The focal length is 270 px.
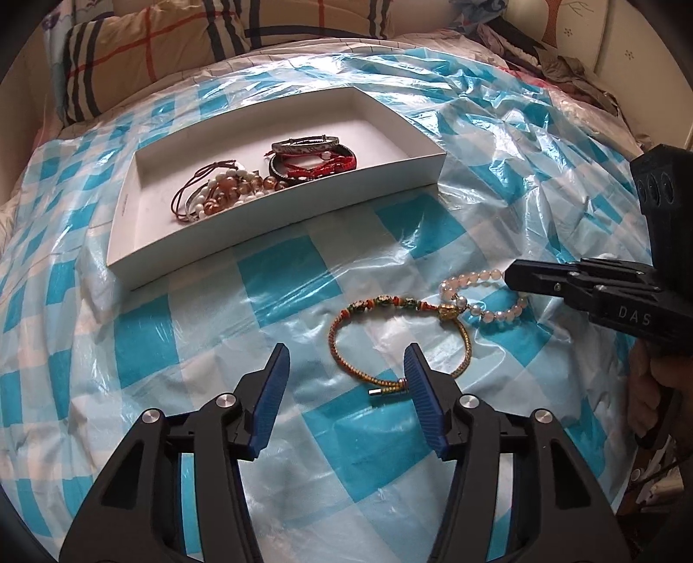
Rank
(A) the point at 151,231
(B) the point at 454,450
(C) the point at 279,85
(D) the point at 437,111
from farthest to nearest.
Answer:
(C) the point at 279,85 → (D) the point at 437,111 → (A) the point at 151,231 → (B) the point at 454,450

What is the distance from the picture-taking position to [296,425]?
0.12 meters

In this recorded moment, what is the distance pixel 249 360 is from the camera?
14.1cm

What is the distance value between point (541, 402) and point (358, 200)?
0.633 feet

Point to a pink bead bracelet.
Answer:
(475,277)

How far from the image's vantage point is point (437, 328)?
0.512ft

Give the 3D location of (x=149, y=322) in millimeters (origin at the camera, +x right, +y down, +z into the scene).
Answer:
(-134, 28, 147)

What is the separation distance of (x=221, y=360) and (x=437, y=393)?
118 millimetres

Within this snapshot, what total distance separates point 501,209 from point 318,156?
178 mm

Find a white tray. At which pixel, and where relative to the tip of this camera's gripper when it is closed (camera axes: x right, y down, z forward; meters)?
[130,204], offset (-0.210, -0.111, 0.060)

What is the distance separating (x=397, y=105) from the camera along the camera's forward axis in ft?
1.01

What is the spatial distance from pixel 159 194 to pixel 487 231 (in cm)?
31.5

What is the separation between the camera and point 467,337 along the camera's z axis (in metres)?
0.15

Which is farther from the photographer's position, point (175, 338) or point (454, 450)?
point (175, 338)

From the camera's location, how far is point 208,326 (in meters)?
0.15

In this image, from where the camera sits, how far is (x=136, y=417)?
11.0 cm

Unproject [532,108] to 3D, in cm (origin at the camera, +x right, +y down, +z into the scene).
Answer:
(35.9, -33.2, 32.9)

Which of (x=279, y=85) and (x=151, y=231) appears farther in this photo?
(x=279, y=85)

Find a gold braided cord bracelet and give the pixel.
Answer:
[346, 362]

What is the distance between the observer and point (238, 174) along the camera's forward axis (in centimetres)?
21.6
